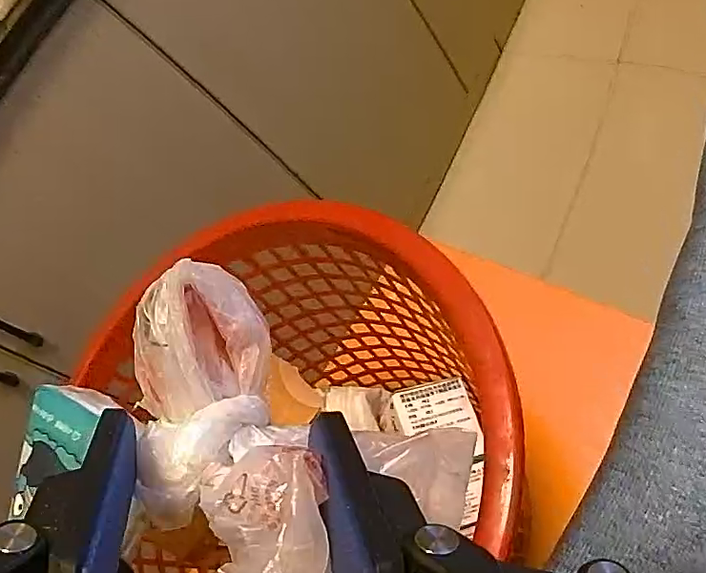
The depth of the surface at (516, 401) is 0.146 m.
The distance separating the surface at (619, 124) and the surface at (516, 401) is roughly 1.016 m.
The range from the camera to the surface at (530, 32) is 1.178 m.
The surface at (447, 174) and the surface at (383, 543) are 1.098 m apart.
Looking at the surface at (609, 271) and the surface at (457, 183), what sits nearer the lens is the surface at (609, 271).
